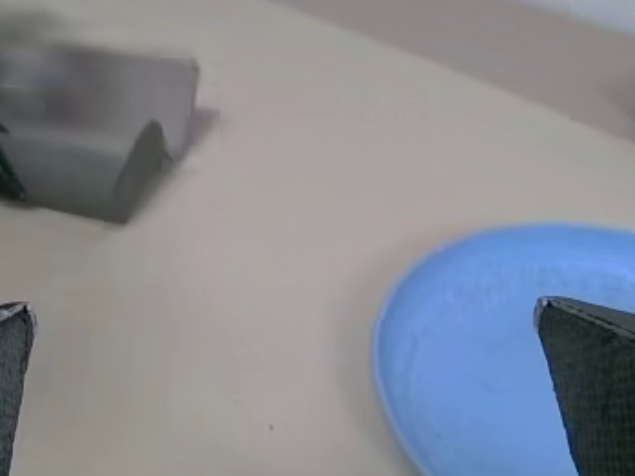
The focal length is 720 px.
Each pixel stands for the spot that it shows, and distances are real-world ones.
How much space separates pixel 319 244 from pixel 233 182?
0.226 ft

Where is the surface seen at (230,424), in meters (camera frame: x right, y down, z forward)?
(-0.031, 0.067, 0.253)

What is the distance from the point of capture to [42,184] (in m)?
0.34

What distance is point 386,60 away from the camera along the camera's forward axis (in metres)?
0.56

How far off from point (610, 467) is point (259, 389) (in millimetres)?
192

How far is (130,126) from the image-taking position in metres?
0.41

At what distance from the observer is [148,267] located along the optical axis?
1.059ft

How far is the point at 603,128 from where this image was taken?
0.50 metres

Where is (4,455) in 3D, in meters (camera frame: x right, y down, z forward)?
(-0.038, 0.026, 0.082)

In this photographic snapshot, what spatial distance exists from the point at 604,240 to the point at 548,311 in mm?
257

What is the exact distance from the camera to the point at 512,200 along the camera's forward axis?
0.41m

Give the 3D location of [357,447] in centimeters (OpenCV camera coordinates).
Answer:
(1.4, 7.3, 25.0)

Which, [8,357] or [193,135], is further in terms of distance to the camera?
[193,135]

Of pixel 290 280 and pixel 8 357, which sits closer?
pixel 8 357

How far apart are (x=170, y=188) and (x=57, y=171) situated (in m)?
0.06

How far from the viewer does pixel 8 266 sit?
31.3cm

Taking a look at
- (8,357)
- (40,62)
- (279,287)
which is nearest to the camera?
(8,357)

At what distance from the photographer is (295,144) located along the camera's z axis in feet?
1.42

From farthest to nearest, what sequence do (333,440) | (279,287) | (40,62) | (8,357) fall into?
(40,62), (279,287), (333,440), (8,357)

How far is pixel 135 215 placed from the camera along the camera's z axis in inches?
13.99

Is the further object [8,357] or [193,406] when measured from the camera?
[193,406]

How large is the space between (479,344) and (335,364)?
2.25 inches

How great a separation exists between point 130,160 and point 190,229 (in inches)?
1.74
